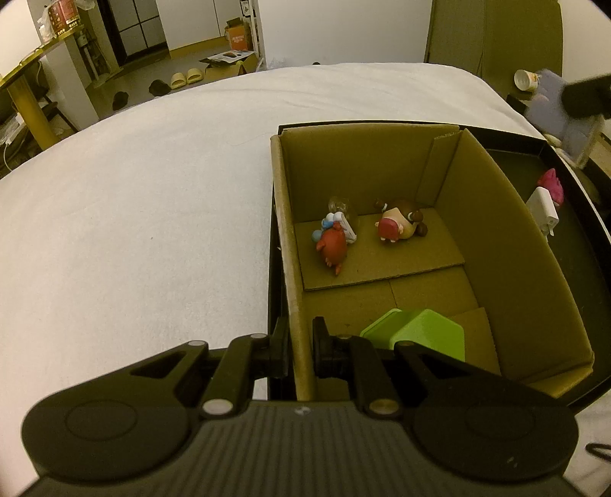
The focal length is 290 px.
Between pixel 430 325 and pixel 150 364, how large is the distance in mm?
124

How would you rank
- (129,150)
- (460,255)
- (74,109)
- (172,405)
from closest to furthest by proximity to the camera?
1. (172,405)
2. (460,255)
3. (129,150)
4. (74,109)

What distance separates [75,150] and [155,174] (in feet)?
0.99

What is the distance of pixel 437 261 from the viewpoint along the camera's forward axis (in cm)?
22.3

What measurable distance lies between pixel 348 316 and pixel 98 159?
464 mm

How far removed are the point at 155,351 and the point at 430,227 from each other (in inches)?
10.46

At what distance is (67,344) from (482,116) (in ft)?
2.16

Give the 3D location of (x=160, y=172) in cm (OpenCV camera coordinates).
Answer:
(-18.3, -10.8, 33.2)

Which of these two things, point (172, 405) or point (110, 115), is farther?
point (110, 115)

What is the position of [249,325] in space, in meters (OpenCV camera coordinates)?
(-0.040, 0.054, 0.216)

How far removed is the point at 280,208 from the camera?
141 mm

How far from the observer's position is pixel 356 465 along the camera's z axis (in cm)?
4.1

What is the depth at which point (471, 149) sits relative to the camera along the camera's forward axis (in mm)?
182

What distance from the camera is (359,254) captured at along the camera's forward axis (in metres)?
0.23

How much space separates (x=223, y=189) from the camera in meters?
0.30

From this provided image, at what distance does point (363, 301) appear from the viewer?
0.21 meters

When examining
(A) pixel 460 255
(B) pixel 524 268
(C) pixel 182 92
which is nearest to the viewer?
(B) pixel 524 268

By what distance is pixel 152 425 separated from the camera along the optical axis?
4.8cm

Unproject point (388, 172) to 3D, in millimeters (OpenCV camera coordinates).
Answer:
(72, -68, 219)

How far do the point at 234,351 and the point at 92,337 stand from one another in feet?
0.74

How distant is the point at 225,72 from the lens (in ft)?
3.89

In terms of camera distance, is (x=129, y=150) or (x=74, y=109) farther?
(x=74, y=109)

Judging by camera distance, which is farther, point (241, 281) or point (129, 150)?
point (129, 150)
